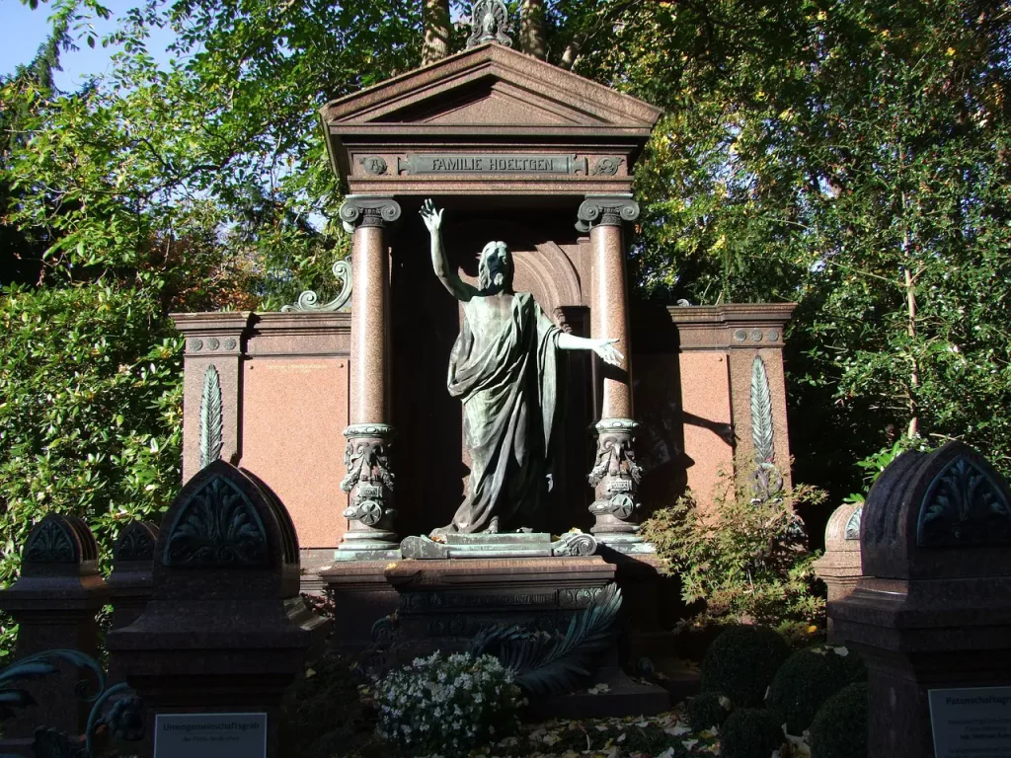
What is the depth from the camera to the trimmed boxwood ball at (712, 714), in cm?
696.1
